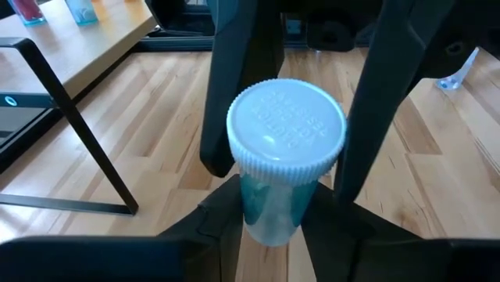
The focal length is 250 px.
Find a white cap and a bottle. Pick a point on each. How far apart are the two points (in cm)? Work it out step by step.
White cap: at (287, 124), depth: about 6.0 cm
Bottle: at (454, 84), depth: about 38.4 cm
Difference across the image: about 31.4 cm
Depth difference = 38.4 - 6.0 = 32.4 cm
Total distance = sqrt(difference across the image^2 + depth difference^2) = sqrt(31.4^2 + 32.4^2) = 45.1 cm
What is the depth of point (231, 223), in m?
0.070
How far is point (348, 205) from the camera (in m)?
0.076
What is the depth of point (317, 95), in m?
0.066
